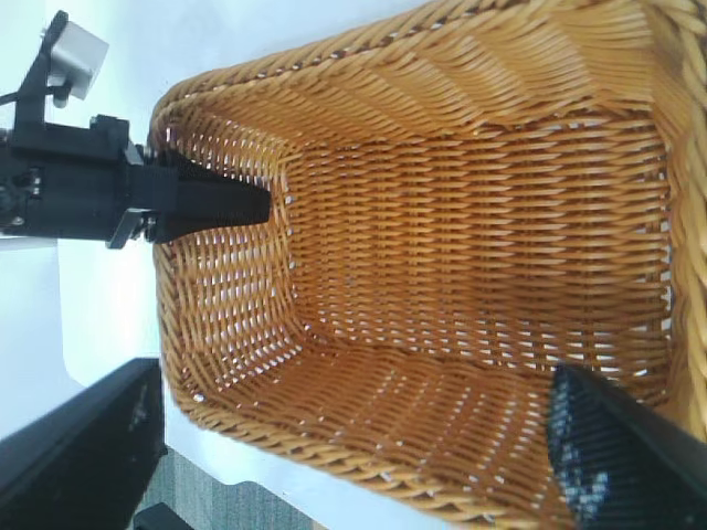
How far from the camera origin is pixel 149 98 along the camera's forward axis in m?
0.454

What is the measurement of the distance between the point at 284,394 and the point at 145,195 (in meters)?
0.127

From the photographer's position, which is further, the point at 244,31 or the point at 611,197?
the point at 244,31

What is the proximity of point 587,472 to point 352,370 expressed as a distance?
22.0 cm

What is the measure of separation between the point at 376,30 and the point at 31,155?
16.6 centimetres

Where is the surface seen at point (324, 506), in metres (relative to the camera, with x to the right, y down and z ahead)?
(-0.021, 0.162, 0.363)

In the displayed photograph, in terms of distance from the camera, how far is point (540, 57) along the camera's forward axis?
0.204 metres

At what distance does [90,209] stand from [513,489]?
0.223 m

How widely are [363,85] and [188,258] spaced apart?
15.1 cm

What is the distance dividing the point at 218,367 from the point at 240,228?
0.084 meters

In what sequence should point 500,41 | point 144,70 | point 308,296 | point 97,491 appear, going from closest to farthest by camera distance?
point 97,491 → point 500,41 → point 308,296 → point 144,70

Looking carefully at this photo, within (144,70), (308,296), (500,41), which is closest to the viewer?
(500,41)

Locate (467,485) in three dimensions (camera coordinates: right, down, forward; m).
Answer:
(0.042, 0.087, 0.214)

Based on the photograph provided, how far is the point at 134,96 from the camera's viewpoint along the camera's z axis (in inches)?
18.42

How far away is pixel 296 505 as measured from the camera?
0.382 m

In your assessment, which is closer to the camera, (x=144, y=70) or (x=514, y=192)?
(x=514, y=192)

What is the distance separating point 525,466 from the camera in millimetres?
218

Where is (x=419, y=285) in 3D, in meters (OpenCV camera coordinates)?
(0.033, 0.017, 0.300)

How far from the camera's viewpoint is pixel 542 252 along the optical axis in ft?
0.846

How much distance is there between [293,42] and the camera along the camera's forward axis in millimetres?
351

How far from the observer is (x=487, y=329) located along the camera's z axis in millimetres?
278

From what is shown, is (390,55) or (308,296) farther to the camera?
(308,296)

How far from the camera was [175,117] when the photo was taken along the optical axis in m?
0.303
